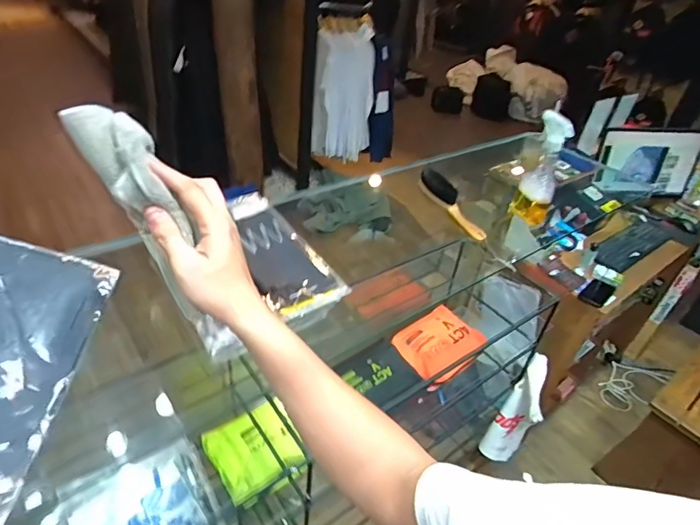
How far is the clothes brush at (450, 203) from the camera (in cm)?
93.0
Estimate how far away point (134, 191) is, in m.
0.360
